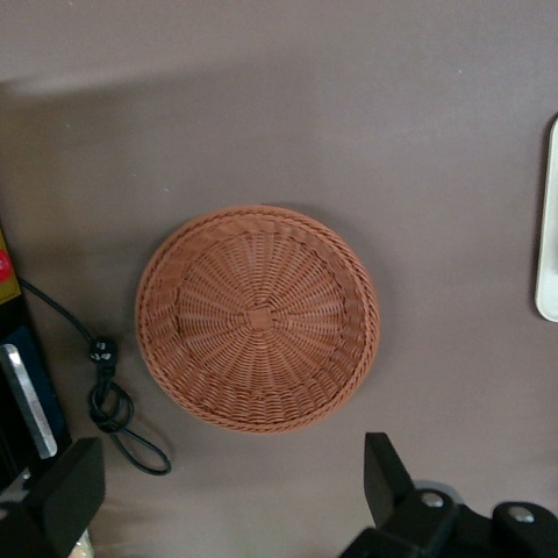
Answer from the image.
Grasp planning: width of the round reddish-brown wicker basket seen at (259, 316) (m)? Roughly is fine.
roughly 0.29 metres
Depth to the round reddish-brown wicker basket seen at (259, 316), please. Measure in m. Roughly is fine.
Close to 0.58 metres.
